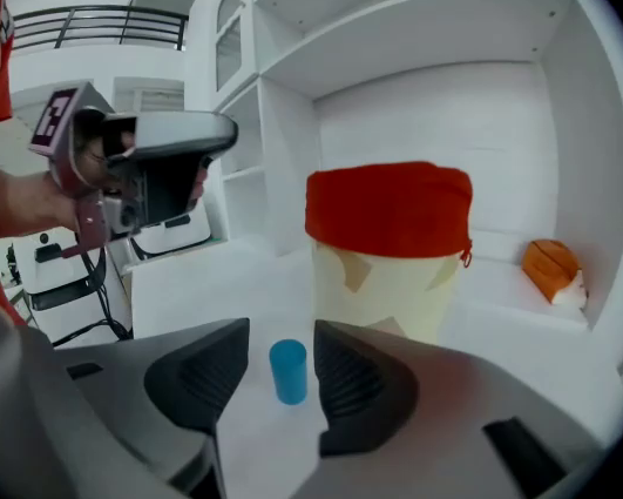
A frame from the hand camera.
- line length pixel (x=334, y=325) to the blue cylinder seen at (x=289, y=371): 5.6 cm
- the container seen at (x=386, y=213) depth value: 12.2 cm
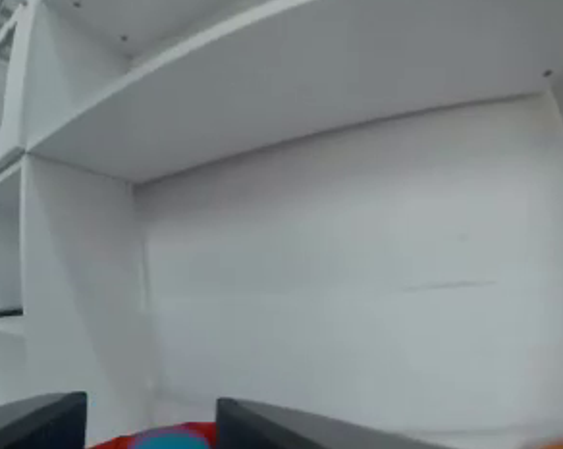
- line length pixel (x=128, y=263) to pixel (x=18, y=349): 31.9 cm
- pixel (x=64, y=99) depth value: 34.4 cm
